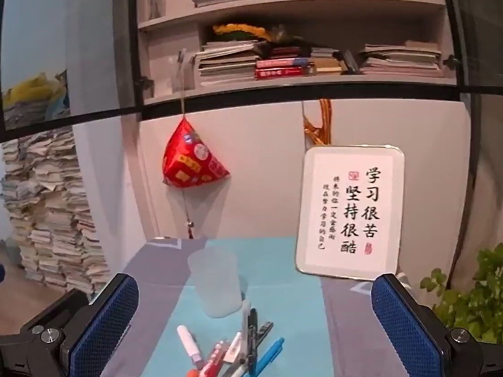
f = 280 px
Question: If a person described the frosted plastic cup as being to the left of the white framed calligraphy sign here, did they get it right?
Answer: yes

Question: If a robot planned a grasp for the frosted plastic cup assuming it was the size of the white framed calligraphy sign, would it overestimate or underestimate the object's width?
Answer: overestimate

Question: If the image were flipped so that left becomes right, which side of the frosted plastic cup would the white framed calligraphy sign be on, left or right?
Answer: left

